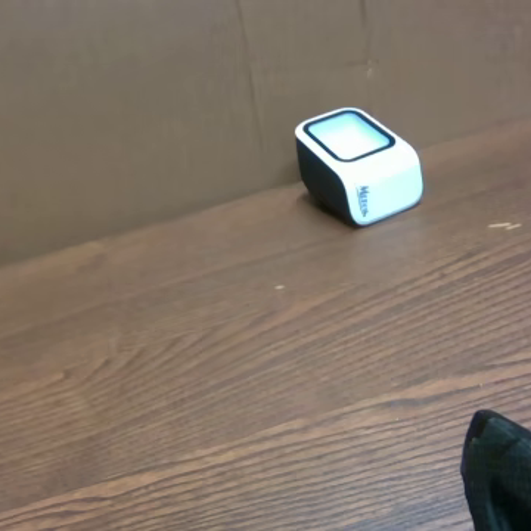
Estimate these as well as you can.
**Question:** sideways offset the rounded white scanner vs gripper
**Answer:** right by 6.1 inches

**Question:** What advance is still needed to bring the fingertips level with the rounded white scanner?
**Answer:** approx. 15.7 inches

